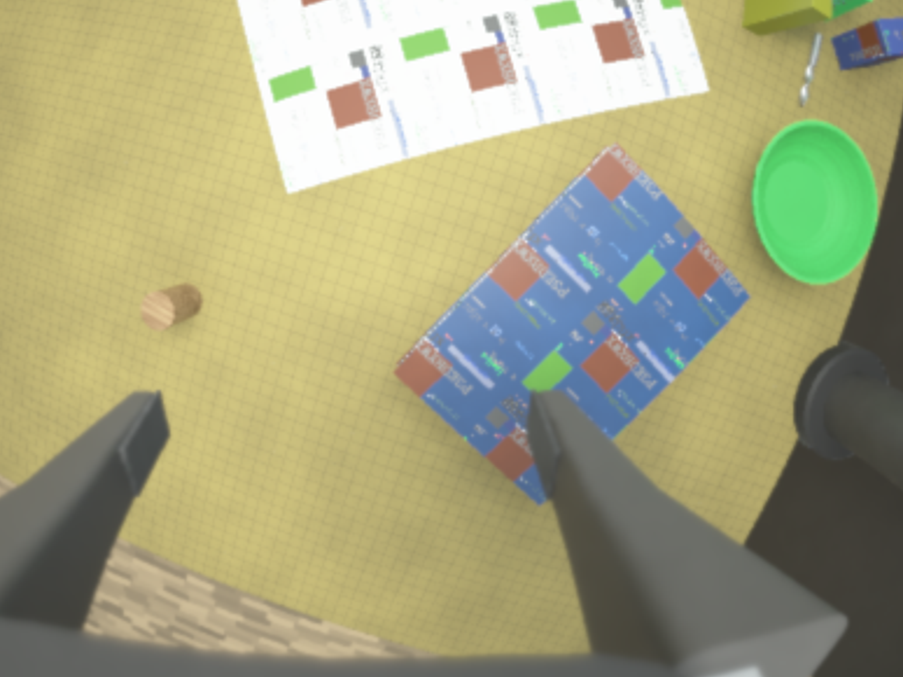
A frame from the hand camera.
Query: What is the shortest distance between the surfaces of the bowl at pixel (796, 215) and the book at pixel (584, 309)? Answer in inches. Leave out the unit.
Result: 1.1
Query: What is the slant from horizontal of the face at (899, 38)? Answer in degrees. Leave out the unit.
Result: 1
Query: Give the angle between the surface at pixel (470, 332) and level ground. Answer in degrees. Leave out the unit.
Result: 0
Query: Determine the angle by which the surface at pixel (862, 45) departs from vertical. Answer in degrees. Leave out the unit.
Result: 0
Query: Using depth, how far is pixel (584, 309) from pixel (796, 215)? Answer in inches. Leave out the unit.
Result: 7.1
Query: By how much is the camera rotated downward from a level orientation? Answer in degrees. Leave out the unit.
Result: 78
